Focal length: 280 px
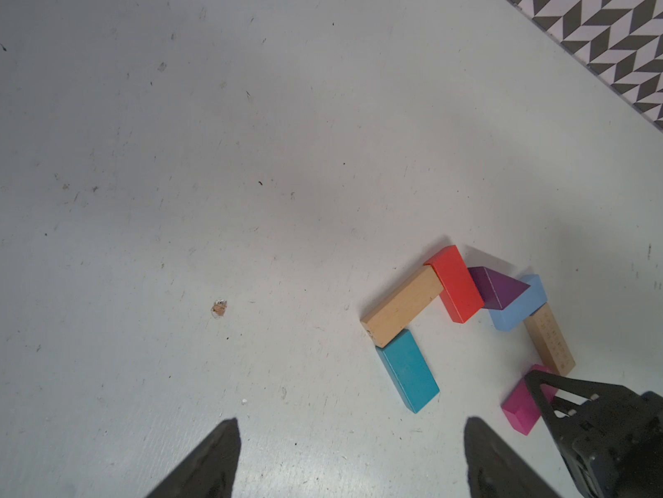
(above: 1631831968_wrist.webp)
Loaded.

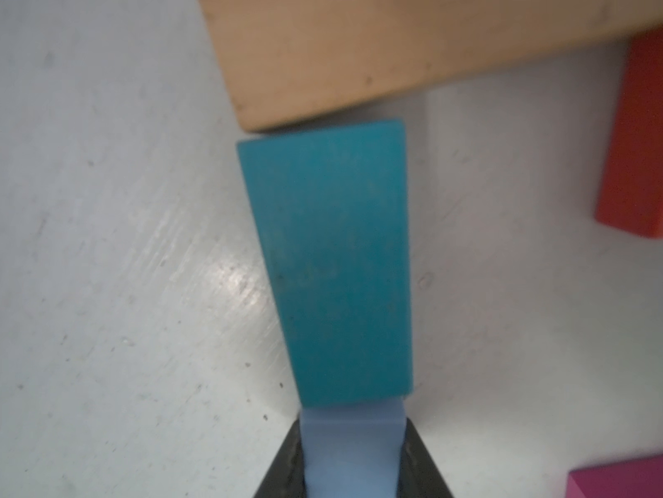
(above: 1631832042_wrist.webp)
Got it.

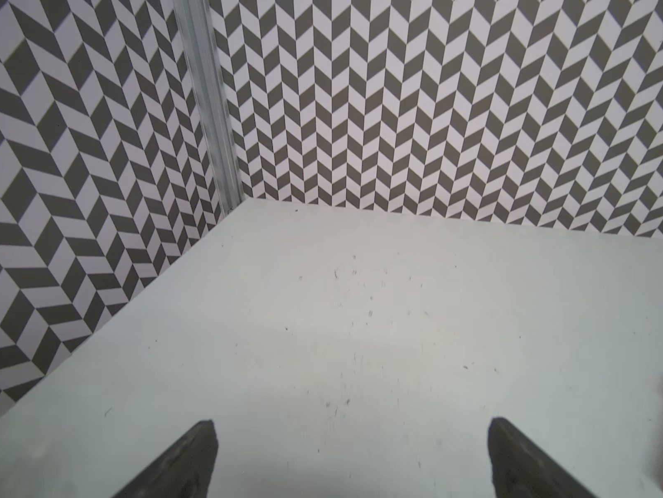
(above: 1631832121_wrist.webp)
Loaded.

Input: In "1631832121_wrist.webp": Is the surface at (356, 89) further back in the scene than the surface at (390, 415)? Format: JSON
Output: {"value": true}
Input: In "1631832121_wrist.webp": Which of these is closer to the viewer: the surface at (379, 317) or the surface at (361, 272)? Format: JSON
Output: {"value": "surface at (379, 317)"}
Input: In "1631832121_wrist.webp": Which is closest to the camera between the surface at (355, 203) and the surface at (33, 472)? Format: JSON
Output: {"value": "surface at (33, 472)"}
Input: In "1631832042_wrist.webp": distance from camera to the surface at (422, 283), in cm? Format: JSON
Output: {"value_cm": 7.4}
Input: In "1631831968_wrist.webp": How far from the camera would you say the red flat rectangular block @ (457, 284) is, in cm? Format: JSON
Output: {"value_cm": 24.9}
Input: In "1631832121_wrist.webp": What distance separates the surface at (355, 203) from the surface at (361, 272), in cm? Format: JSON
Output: {"value_cm": 20.2}
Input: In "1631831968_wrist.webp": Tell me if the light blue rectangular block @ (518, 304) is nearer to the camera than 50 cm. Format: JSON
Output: {"value": true}
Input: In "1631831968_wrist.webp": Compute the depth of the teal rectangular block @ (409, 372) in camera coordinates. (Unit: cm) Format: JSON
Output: {"value_cm": 22.8}
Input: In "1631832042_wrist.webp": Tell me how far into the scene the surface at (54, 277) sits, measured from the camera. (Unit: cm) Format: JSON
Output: {"value_cm": 7.2}
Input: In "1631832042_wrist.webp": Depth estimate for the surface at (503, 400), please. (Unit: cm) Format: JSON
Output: {"value_cm": 9.0}
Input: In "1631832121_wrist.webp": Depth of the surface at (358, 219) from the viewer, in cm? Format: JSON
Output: {"value_cm": 42.9}
